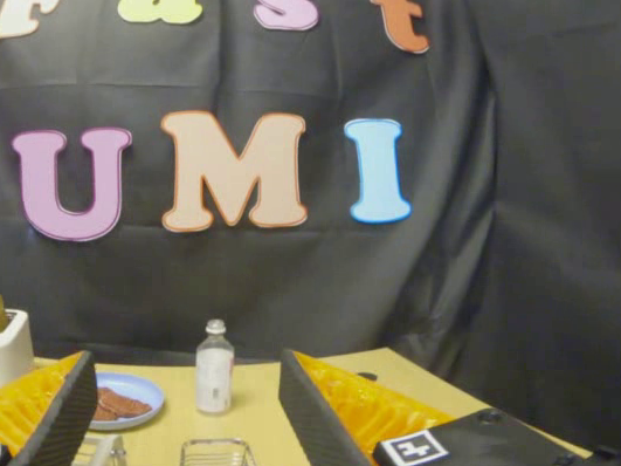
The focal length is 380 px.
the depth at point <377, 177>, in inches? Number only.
39.3
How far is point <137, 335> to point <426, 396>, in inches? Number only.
26.3
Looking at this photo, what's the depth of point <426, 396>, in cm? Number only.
64.7
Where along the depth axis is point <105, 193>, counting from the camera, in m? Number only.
0.791
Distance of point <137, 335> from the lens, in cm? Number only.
82.3
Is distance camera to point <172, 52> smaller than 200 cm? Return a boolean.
true
